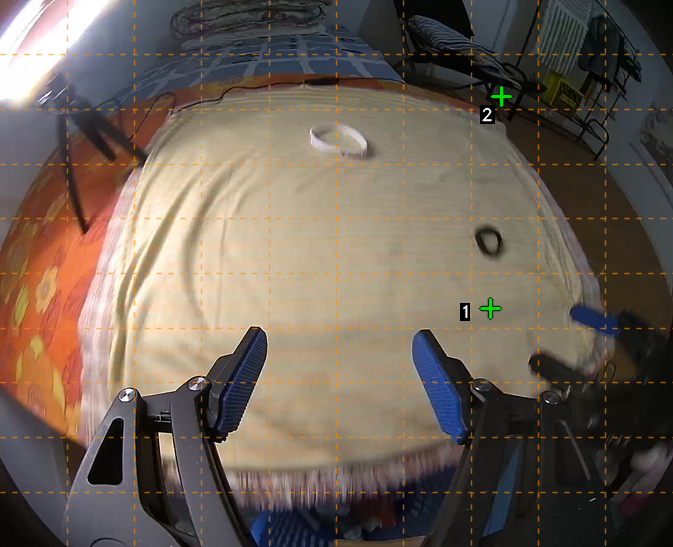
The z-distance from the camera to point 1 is 21 centimeters.
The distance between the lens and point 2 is 141 centimeters.
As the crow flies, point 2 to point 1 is 218 centimeters.
